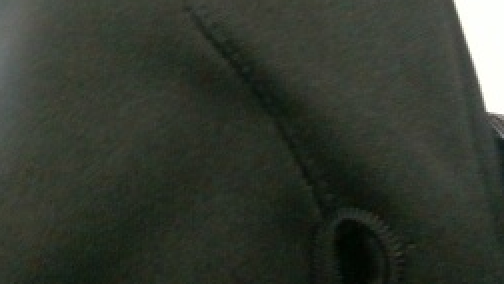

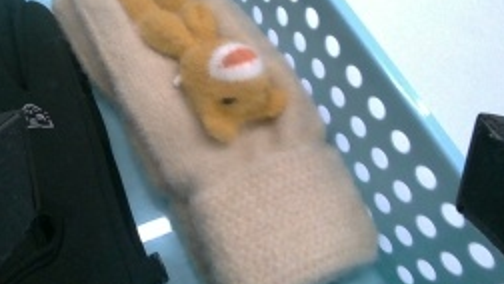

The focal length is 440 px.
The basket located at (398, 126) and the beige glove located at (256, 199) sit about 0.058 m from each other.
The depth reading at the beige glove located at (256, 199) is 0.167 m.
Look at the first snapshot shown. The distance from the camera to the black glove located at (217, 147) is 0.069 m.
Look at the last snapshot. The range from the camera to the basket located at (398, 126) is 0.160 m.
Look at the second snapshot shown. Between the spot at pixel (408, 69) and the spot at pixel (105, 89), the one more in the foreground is the spot at pixel (105, 89).
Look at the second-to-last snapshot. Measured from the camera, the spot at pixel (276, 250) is 0.067 m away.
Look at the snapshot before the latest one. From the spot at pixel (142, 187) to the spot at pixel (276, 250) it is 0.023 m.
